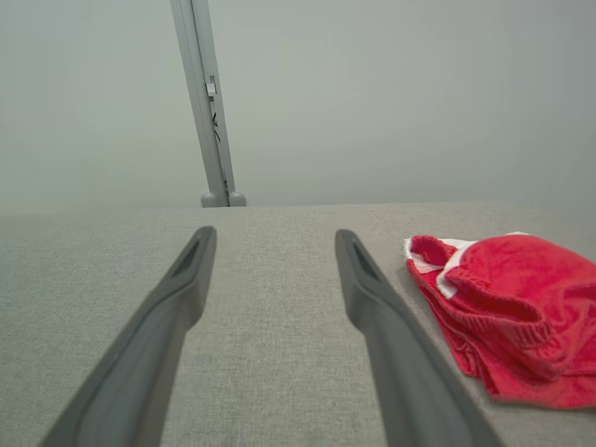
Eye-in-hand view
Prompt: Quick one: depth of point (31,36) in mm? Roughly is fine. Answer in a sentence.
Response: Point (31,36) sits about 534 mm away.

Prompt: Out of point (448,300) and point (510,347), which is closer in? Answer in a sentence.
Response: The closer one is point (510,347).

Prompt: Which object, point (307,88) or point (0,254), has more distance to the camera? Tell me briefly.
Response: Probably point (307,88).

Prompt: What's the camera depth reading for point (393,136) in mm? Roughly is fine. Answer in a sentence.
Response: I'd say 623 mm.

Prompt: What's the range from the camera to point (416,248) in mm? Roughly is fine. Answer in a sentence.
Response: It's about 271 mm away.

